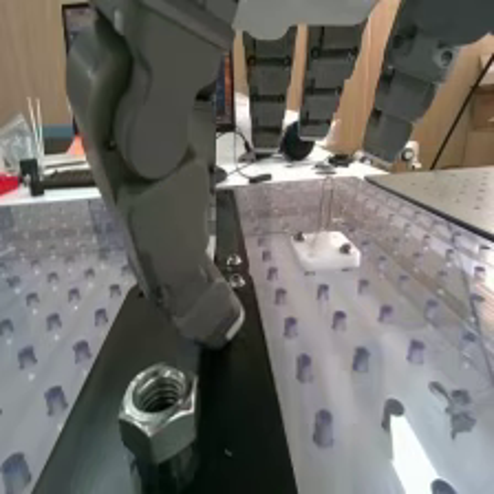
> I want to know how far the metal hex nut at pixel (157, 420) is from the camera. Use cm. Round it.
7cm
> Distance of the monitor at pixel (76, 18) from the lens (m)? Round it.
0.94m
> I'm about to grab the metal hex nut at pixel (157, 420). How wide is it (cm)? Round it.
2cm
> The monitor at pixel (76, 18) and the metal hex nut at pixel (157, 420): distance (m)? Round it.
1.16m
